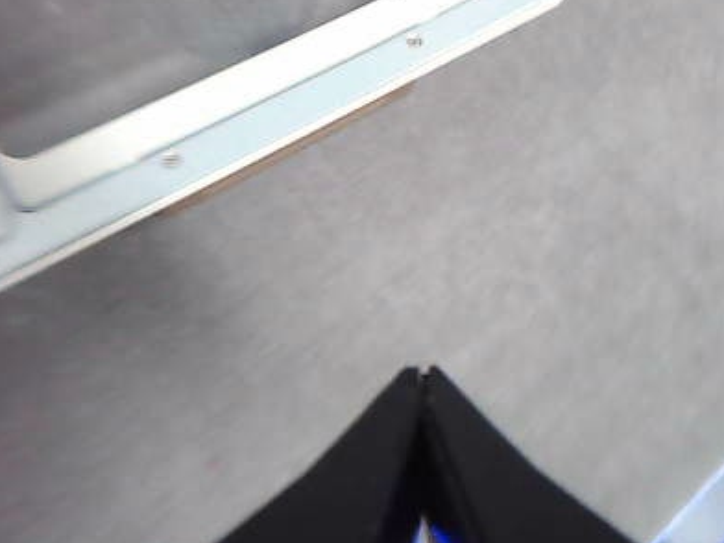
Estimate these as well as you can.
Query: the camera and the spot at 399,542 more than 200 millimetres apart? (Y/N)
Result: N
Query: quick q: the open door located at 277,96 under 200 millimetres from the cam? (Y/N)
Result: N
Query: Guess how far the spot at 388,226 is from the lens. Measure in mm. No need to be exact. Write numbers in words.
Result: Three hundred ninety-one millimetres
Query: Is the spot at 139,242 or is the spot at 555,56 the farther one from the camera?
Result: The spot at 555,56
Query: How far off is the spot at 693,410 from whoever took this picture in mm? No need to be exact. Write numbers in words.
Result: Three hundred ninety-three millimetres
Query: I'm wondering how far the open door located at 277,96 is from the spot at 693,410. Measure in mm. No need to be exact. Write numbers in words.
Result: Two hundred forty-one millimetres
